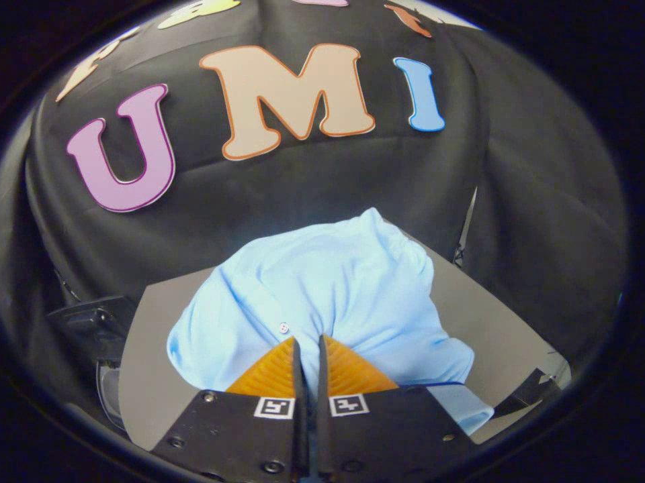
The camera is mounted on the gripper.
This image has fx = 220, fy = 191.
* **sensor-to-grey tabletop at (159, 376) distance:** 0.124 m.
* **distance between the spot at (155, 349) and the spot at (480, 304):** 0.321 m.
